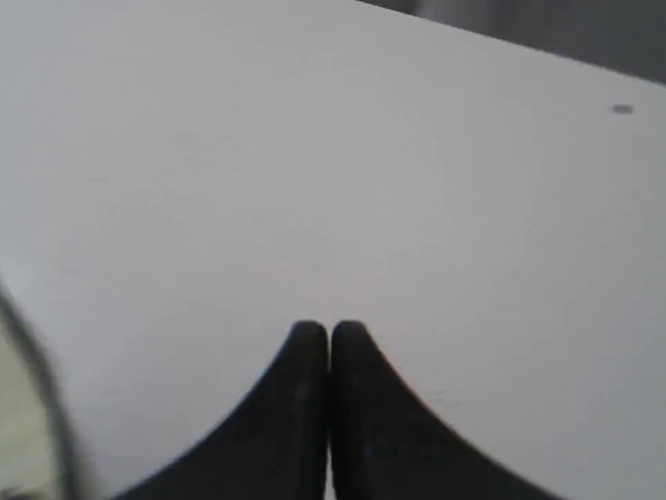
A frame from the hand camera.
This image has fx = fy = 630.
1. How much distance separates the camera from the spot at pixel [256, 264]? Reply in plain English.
The estimated depth of the spot at pixel [256, 264] from the camera is 254 millimetres.
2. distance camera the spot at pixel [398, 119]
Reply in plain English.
From the lens, the spot at pixel [398, 119] is about 303 millimetres away.
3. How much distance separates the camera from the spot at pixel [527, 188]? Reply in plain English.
In this image, the depth of the spot at pixel [527, 188] is roughly 283 millimetres.
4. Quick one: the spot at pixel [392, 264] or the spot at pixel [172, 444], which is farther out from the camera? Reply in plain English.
Comparing the spot at pixel [172, 444] with the spot at pixel [392, 264], the object at greater depth is the spot at pixel [392, 264].
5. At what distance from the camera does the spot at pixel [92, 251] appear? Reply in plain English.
From where the picture was taken, the spot at pixel [92, 251] is about 253 millimetres away.
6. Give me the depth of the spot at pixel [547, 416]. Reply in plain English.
In this image, the depth of the spot at pixel [547, 416] is roughly 230 millimetres.
